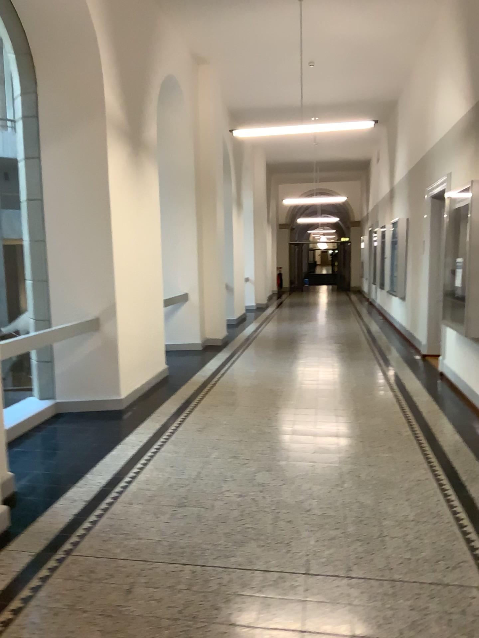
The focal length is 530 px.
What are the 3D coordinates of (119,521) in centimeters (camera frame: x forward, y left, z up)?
(311, 70, -119)

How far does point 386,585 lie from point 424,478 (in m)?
1.29

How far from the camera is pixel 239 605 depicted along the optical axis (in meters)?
2.34

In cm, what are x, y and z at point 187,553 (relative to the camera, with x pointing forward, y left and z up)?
(274, 27, -122)

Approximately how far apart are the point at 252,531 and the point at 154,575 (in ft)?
2.03

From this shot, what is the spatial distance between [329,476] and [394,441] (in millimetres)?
910

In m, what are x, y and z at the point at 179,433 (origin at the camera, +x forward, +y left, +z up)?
(4.59, 0.52, -1.00)

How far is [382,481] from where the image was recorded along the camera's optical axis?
3580 millimetres

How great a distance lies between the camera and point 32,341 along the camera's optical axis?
421cm

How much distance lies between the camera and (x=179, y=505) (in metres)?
3.27

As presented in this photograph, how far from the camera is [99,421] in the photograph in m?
4.94

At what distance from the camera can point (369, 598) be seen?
2373 mm

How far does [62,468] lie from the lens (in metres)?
3.87

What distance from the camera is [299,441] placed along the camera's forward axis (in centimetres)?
437

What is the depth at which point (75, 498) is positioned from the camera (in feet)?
11.2
